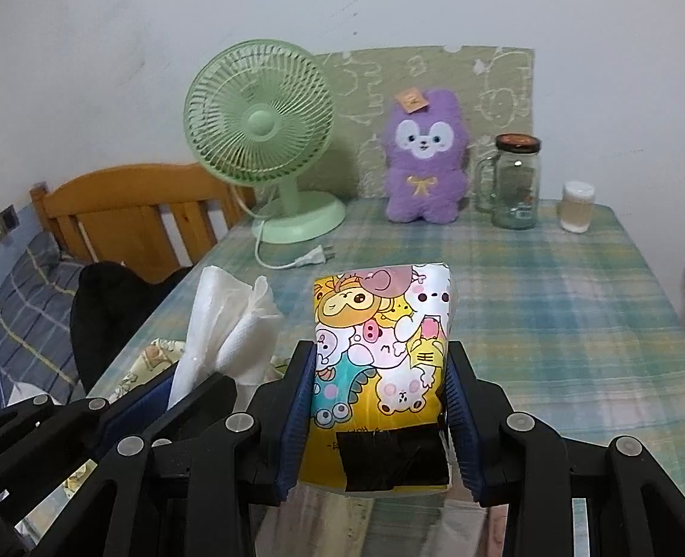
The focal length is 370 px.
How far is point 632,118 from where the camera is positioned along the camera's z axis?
456mm

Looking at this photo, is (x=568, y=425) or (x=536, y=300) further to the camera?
(x=536, y=300)

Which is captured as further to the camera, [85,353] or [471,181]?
[85,353]

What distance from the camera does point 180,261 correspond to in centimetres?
94.1

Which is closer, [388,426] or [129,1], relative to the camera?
[388,426]

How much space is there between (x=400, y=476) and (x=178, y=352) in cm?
24.5

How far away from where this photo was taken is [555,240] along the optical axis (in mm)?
491

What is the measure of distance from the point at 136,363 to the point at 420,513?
9.87 inches

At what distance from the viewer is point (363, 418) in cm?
9.8

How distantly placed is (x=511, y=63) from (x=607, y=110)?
0.634 ft

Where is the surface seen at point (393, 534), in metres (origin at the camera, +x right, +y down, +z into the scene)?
(0.032, 0.188, 0.222)

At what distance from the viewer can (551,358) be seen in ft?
1.06

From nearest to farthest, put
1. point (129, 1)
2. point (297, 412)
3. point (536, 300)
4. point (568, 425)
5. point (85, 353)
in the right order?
point (297, 412)
point (568, 425)
point (536, 300)
point (129, 1)
point (85, 353)

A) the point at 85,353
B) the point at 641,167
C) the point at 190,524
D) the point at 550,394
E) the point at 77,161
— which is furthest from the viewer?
the point at 77,161

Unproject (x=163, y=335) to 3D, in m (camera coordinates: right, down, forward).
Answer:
(-0.236, 0.076, 0.445)

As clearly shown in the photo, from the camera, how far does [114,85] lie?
0.68 meters

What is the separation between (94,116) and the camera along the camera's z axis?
74.8cm

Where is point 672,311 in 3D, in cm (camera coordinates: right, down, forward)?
(40.5, 4.8, 32.3)

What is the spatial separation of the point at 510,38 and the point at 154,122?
74.8 cm

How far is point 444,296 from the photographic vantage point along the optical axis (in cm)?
11.1

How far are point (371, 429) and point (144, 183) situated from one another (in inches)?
35.33

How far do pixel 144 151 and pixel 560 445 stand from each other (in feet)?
3.09

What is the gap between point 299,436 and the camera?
3.50 inches
